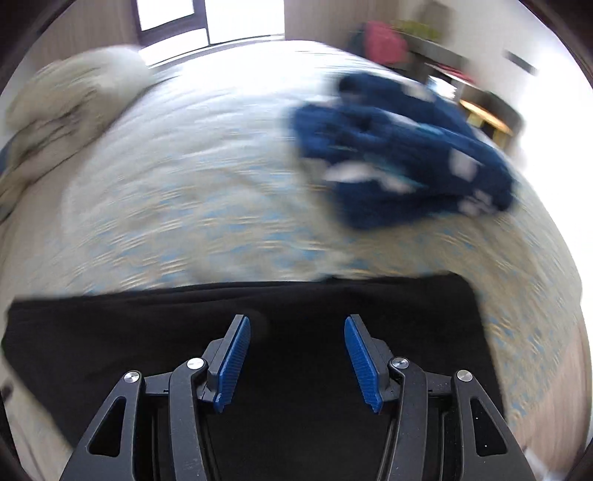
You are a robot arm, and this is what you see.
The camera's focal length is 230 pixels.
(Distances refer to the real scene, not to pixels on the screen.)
The spot at pixel 150,264 and the spot at pixel 136,229 are 2.6 in apart.
The range from the camera to the spot at pixel 364,159 is 7.3 in.
In this image, the spot at pixel 273,150 is behind the spot at pixel 393,387 by roughly 8.4 in.
The camera sees the spot at pixel 228,164 at a depth of 10.7 in.
In camera coordinates, the spot at pixel 150,264 has a depth of 8.2 in.
Ranking the spot at pixel 136,229 and the spot at pixel 441,281 by depth, the farther comes out as the spot at pixel 136,229.
